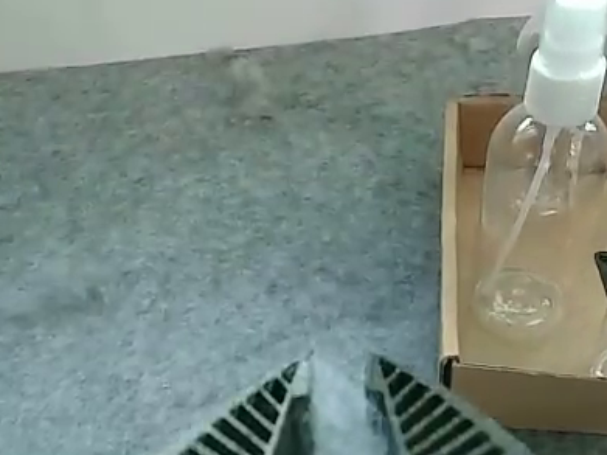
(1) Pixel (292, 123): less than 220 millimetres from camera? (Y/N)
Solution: N
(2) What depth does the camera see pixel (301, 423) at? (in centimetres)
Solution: About 12.0 centimetres
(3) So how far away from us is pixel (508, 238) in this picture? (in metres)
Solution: About 0.255 metres
